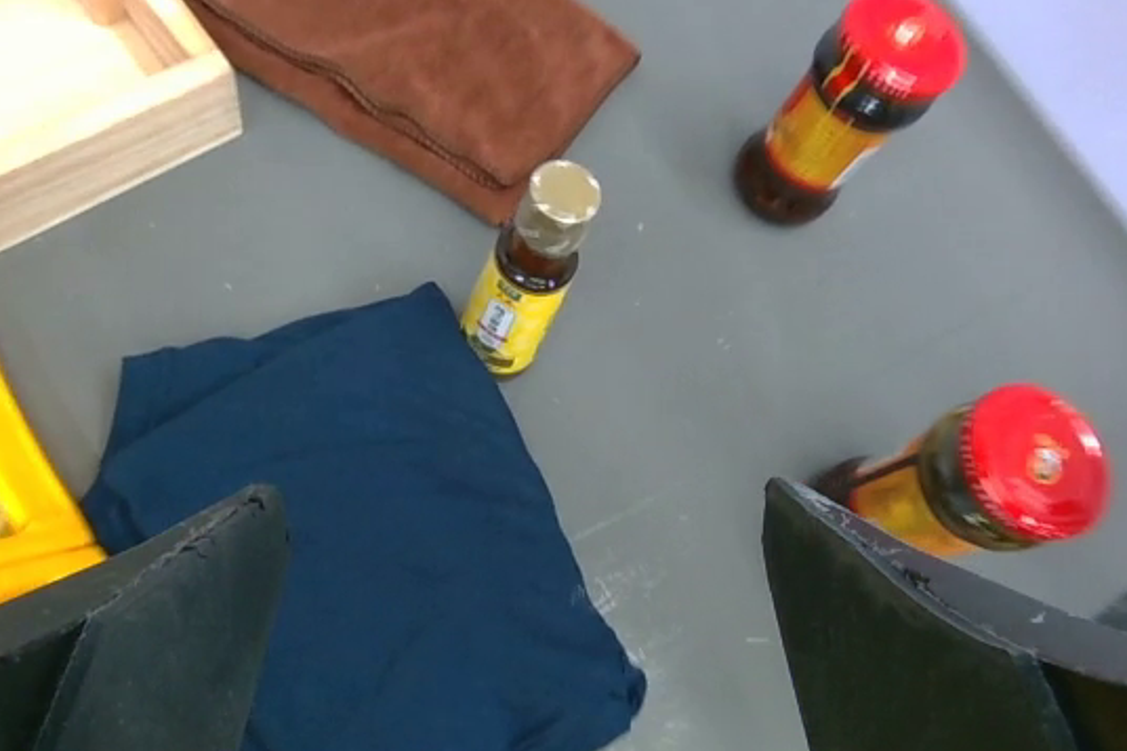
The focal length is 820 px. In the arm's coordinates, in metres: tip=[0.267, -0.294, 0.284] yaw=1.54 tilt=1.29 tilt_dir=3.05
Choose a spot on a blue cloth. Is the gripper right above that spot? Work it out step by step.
Blue cloth: pixel (446, 667)
Where the gripper would land: (411, 643)
Error right in the picture ~ 0.015 m
Error up in the picture ~ -0.010 m
Picture right, in the arm's axes = (cos(yaw), sin(yaw)) = (cos(1.54), sin(1.54)) = (0.031, 1.000)
Picture up, in the arm's axes = (-sin(yaw), cos(yaw)) = (-1.000, 0.031)
Move = error right * picture right + error up * picture up = 0.015 * (0.031, 1.000) + (-0.010) * (-1.000, 0.031) = (0.010, 0.015) m
Target = tip + move = (0.267, -0.294) + (0.010, 0.015) = (0.277, -0.279) m
Distance to move = sqrt(0.010**2 + 0.015**2) = 0.018 m
Lined up (within 0.02 m)? 0.018 < 0.02, so yes
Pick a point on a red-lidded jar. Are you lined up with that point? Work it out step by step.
Red-lidded jar: pixel (894, 49)
Where the gripper would land: (411, 643)
Error right in the picture ~ 0.211 m
Error up in the picture ~ 0.275 m
Picture right, in the arm's axes = (cos(yaw), sin(yaw)) = (cos(1.54), sin(1.54)) = (0.031, 1.000)
Picture up, in the arm's axes = (-sin(yaw), cos(yaw)) = (-1.000, 0.031)
Move = error right * picture right + error up * picture up = 0.211 * (0.031, 1.000) + 0.275 * (-1.000, 0.031) = (-0.268, 0.220) m
Target = tip + move = (0.267, -0.294) + (-0.268, 0.220) = (-0.001, -0.074) m
Distance to move = sqrt((-0.268)**2 + 0.220**2) = 0.347 m
Lined up (within 0.02 m)? 0.347 >= 0.02, so no
